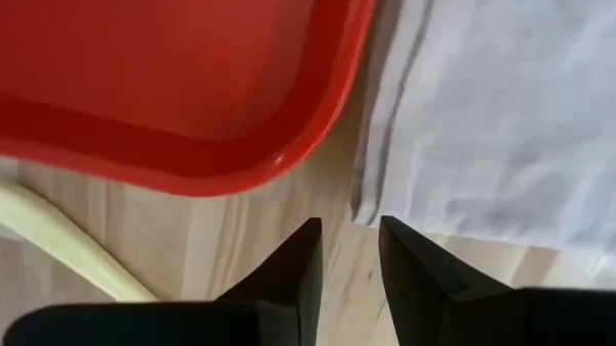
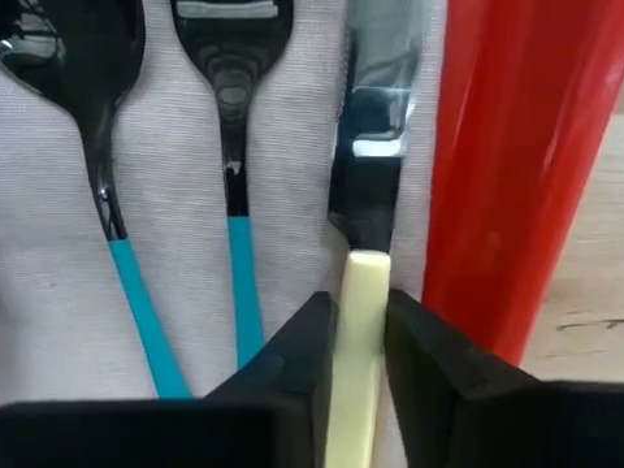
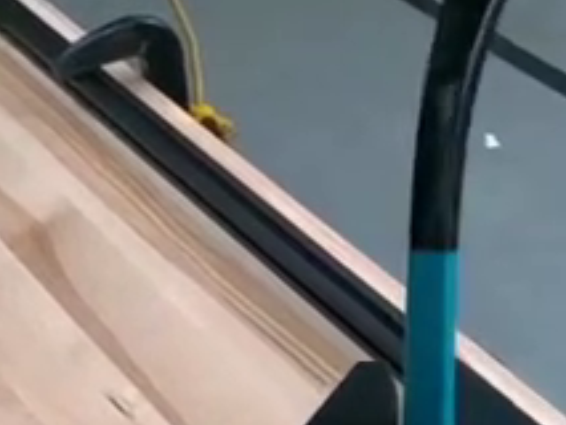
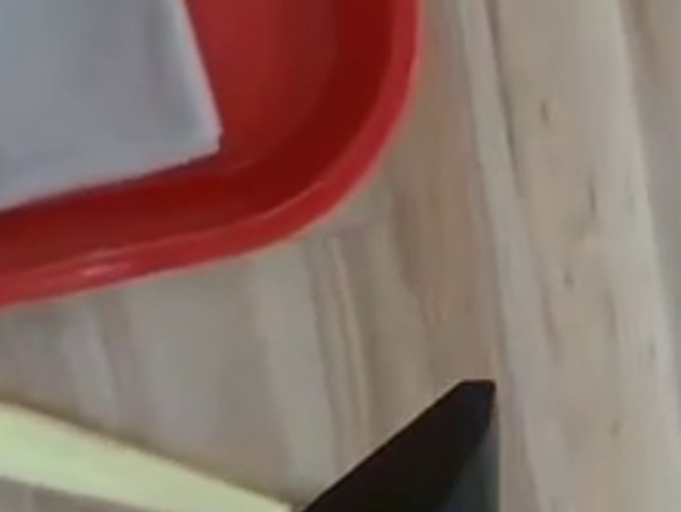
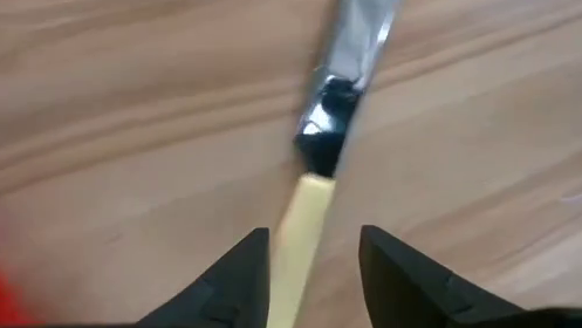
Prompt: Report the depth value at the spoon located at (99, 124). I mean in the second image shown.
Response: 3.7in.

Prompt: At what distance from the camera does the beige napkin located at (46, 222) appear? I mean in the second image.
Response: 4.1in.

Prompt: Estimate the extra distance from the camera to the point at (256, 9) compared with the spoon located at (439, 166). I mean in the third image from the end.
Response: 84.4in.

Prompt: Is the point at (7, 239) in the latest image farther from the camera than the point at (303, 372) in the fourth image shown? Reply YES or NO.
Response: NO.

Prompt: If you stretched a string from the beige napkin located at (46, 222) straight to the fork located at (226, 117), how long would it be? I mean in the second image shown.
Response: 2.1in.

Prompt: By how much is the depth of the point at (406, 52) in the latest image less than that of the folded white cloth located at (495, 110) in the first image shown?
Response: 0.9in.

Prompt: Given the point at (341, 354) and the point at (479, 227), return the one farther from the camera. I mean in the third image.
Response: The point at (479, 227).

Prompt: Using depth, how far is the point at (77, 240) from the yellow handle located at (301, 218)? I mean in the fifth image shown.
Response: 2.6in.

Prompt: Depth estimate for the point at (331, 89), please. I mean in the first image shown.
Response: 5.2in.

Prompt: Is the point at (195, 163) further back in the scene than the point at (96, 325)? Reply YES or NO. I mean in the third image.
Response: YES.

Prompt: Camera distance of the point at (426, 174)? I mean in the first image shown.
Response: 6.0in.

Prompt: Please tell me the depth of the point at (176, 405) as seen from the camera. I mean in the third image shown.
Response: 15.9in.

